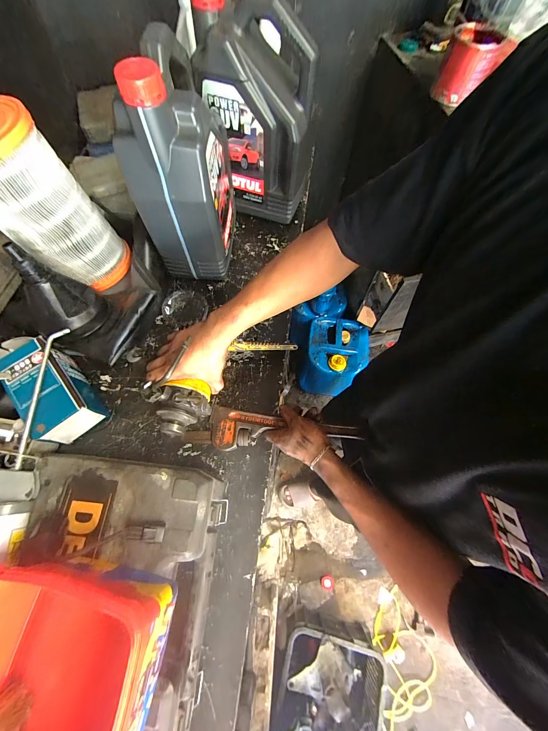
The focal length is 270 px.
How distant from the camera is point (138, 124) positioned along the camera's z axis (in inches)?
13.83

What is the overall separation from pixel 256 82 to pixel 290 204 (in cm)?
21.7

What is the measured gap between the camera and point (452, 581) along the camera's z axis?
0.288 meters

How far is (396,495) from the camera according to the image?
0.343 m

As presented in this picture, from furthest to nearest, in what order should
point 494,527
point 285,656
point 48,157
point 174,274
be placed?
1. point 285,656
2. point 174,274
3. point 48,157
4. point 494,527

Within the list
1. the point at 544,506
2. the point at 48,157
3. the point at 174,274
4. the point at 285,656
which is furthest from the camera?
the point at 285,656

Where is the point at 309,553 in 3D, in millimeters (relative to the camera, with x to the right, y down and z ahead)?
(161, 856, 1222)

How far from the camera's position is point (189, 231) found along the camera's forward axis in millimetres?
489

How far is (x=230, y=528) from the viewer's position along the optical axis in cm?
45.1

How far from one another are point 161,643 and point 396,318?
1.068 meters

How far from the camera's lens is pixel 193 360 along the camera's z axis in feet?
1.325

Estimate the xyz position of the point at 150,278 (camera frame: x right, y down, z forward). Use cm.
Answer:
(-24.0, -16.9, 52.1)

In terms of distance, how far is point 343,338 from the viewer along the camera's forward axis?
1.220 metres

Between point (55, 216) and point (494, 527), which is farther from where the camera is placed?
point (55, 216)

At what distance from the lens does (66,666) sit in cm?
34.7

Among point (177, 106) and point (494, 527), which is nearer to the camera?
point (494, 527)

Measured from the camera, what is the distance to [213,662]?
39.2 cm

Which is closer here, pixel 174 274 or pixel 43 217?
pixel 43 217

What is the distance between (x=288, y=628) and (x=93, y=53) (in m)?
2.011

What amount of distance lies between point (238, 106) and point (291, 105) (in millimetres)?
99

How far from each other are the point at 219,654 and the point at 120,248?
29.16 inches

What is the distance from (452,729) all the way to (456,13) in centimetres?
234.6

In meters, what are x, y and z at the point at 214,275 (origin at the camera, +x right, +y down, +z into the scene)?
(-0.133, -0.203, 0.604)
